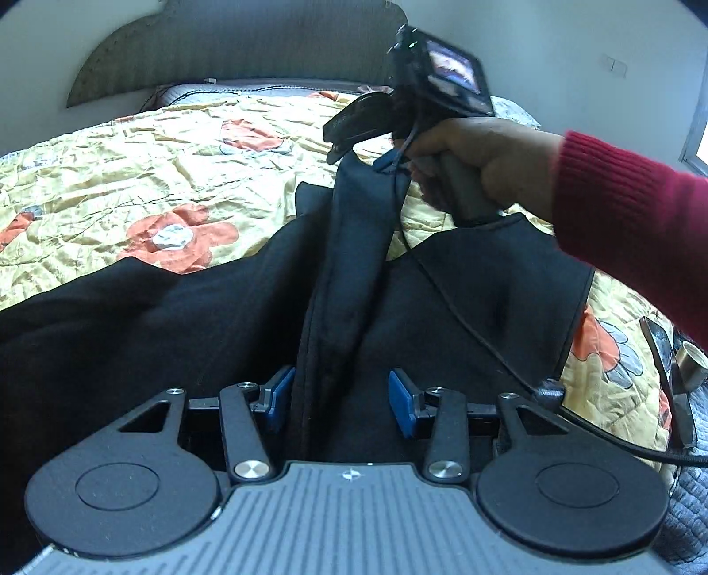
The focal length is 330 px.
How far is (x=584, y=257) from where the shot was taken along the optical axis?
0.166 meters

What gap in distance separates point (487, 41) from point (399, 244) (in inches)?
86.90

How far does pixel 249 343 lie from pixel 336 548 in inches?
4.88

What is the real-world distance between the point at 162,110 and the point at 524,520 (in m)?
0.774

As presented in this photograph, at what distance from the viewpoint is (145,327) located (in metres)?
0.152

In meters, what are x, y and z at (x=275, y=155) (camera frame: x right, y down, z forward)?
(-0.094, -0.178, 0.382)

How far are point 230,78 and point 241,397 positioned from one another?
4.900 feet

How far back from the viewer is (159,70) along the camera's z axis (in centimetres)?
90.6

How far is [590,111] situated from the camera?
1.274 m

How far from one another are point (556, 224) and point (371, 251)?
0.399 feet

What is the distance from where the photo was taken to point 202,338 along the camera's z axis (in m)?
0.156

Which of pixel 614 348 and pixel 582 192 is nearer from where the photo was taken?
pixel 582 192

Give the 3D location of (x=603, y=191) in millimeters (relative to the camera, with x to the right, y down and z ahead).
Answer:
(141, -58, 136)

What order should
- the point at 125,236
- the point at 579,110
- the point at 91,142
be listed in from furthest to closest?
the point at 579,110 > the point at 91,142 > the point at 125,236

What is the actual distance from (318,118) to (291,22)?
1.062 metres

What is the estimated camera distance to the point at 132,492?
0.045m

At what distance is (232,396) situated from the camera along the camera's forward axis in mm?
93

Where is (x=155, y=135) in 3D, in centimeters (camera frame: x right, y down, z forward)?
(-30.0, -24.9, 40.2)

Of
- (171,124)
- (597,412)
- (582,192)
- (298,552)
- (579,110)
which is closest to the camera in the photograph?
(298,552)

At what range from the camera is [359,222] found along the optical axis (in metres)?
0.234

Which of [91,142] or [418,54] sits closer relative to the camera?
[418,54]

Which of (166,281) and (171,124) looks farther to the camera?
(171,124)

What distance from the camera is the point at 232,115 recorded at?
0.525 metres
